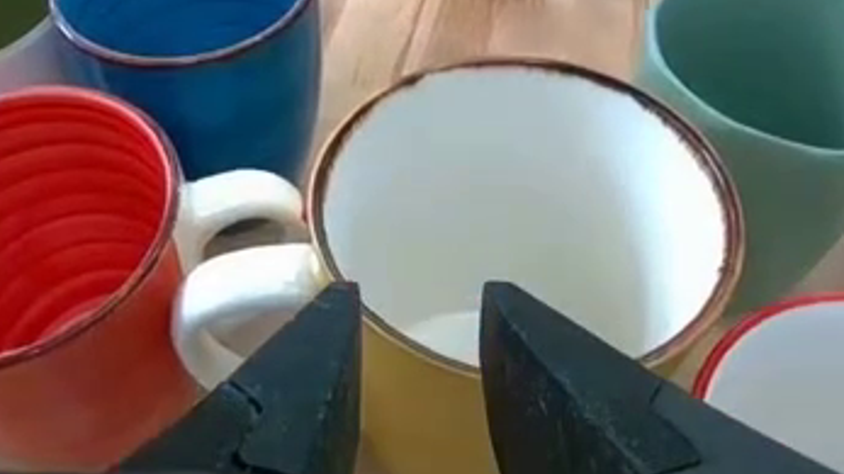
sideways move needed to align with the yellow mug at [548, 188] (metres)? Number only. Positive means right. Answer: 0.040
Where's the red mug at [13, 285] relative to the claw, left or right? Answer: left
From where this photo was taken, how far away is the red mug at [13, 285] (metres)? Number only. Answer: 0.240
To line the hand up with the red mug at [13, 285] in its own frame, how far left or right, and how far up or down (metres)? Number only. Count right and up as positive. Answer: -0.116, -0.056
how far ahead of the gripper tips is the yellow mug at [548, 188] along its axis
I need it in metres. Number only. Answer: 0.099
